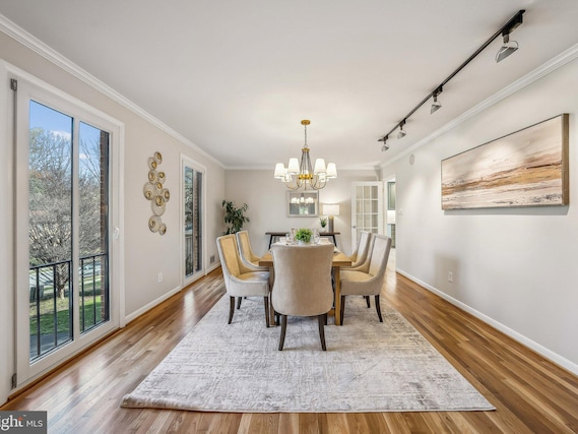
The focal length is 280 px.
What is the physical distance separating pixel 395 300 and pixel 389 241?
127 cm

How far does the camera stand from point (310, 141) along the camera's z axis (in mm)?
4707

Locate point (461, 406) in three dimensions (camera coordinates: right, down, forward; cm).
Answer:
(108, 118, 170)

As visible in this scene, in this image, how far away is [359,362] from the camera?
7.31 feet

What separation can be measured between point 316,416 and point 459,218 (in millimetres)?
2946

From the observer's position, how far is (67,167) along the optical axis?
95.4 inches

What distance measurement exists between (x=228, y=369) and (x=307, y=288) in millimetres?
877

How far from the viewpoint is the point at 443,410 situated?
5.50ft

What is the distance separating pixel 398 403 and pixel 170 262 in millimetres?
3514

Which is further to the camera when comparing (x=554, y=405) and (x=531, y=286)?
(x=531, y=286)

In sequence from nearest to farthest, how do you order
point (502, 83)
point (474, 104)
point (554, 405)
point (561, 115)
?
1. point (554, 405)
2. point (561, 115)
3. point (502, 83)
4. point (474, 104)

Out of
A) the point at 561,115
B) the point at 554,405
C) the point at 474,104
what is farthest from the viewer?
the point at 474,104

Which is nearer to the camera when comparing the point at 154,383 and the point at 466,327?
the point at 154,383

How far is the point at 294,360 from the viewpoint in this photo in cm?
230

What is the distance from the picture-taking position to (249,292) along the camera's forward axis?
3009 mm

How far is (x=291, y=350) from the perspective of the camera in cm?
247

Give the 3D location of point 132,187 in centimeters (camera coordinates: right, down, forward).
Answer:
(-178, -34, 329)

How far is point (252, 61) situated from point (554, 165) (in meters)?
2.56

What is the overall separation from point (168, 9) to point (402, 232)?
5007 mm

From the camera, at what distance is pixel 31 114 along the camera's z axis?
2124 millimetres

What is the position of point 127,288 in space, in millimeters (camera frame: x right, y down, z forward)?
(-1782, 789, 3189)

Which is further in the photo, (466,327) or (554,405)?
(466,327)

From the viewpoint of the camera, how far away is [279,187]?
6967 mm
